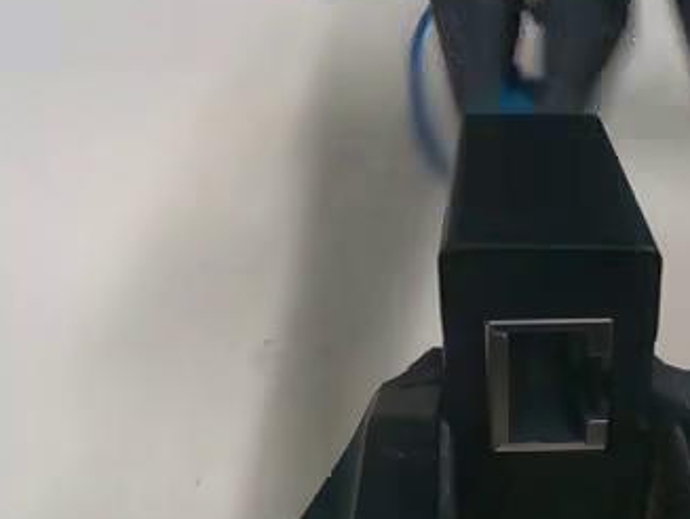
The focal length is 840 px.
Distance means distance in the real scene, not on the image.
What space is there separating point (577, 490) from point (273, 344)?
0.17 m

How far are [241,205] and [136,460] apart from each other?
0.352 ft

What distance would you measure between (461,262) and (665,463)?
0.088 ft

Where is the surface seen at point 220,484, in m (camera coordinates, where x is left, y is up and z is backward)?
(0.029, -0.054, -0.203)

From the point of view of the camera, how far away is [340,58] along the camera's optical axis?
1.241ft

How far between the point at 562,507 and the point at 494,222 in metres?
0.03

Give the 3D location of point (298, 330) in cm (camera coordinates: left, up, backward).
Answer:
(1.3, -2.1, -24.6)

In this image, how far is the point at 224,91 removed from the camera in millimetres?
343

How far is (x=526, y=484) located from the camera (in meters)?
0.08

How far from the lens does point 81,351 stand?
229 mm

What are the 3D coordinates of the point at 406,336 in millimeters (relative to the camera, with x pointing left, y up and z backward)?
(-19, -23, -249)

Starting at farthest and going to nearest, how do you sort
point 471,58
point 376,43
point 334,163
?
1. point 376,43
2. point 334,163
3. point 471,58

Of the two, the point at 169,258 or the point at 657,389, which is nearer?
the point at 657,389

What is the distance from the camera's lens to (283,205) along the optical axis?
0.955 feet

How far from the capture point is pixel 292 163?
311 mm

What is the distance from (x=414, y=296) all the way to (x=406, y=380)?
0.18 meters

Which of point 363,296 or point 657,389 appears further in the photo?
point 363,296

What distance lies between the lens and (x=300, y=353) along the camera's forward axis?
0.24 m

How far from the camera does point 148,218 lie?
0.907 feet

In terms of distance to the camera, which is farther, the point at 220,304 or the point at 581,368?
the point at 220,304

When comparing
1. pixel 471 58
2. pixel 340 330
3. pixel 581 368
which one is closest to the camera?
pixel 581 368

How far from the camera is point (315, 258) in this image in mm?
271

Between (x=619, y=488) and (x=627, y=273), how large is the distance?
21 mm
